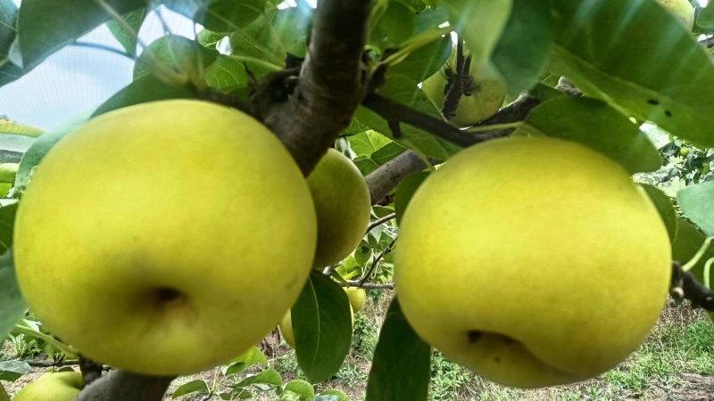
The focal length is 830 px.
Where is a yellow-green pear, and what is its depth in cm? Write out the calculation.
Location: (164, 236)
Opposite edges: (17, 271), (311, 201)
Apparent span = √((311 - 17)² + (271 - 201)²) = 302 px
Actual span ≈ 9.8 cm
Distance from the camera = focal length · actual span / apparent span = 830 · 9.8 / 302 = 26.9 cm
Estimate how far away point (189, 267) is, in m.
0.264
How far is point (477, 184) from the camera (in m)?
0.293
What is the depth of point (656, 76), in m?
0.306
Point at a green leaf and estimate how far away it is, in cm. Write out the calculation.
Location: (595, 130)
Opposite edges: (536, 107), (660, 159)
Apparent span = √((660 - 536)² + (159 - 107)²) = 134 px
Actual span ≈ 5.2 cm
Distance from the camera = focal length · actual span / apparent span = 830 · 5.2 / 134 = 32.2 cm
